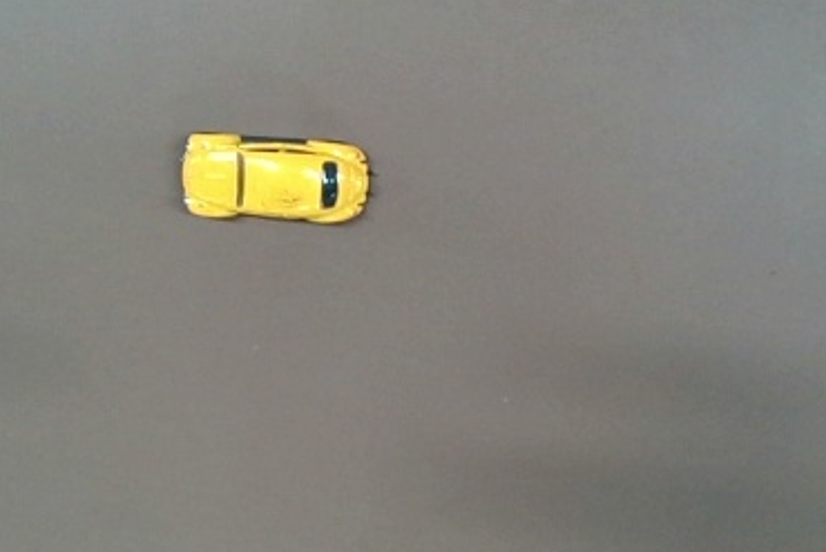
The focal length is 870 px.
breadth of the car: 44 mm
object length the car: 107 mm
